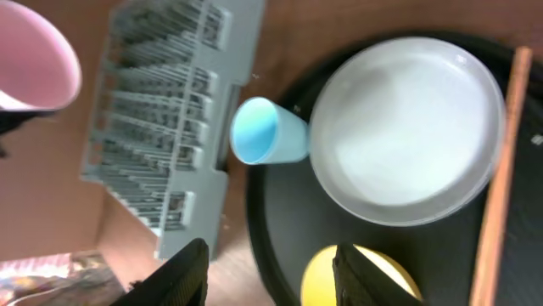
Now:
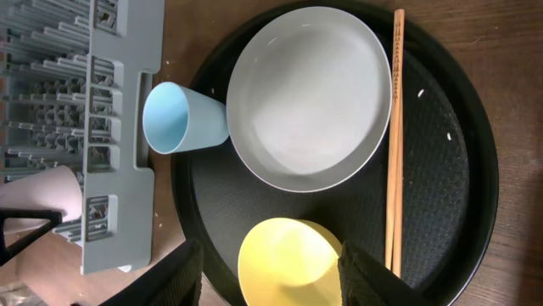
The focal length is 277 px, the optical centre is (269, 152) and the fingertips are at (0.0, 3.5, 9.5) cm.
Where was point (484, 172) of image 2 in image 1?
out of view
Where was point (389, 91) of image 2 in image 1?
[498, 133]
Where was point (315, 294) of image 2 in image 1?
out of view
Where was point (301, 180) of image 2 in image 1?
[379, 210]
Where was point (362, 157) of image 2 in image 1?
[453, 199]
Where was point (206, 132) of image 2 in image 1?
[288, 148]
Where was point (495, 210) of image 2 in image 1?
out of view
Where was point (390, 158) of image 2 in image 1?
[490, 206]
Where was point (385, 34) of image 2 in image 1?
[499, 69]
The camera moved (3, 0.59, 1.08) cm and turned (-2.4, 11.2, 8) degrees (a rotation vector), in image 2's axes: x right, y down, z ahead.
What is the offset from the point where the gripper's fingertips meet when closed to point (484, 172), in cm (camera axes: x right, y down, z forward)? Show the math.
Same point in image 1: out of view, so can't triangulate
Estimated depth ≈ 20.7 cm
Right of the camera ≈ 16.3 cm
Down from the camera ≈ 1.5 cm
Offset = (right, down, depth) - fingertips = (16.3, 1.5, 20.7) - (0.0, 3.5, 9.5) = (16.3, -2.0, 11.2) cm
Between the fingers? no
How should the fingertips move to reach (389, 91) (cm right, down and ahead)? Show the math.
Same point in image 1: (498, 133)
Lens distortion: small, but the parallax is too slight for a reliable depth
Estimated depth ≈ 23.8 cm
Right of the camera = (x - centre x) × depth / focal length = (389 - 269) × 23.8 / 277 = 10.3 cm
Down from the camera = (y - centre y) × depth / focal length = (91 - 152) × 23.8 / 277 = -5.2 cm
Offset = (right, down, depth) - fingertips = (10.3, -5.2, 23.8) - (0.0, 3.5, 9.5) = (10.3, -8.7, 14.3) cm
Between the fingers? no
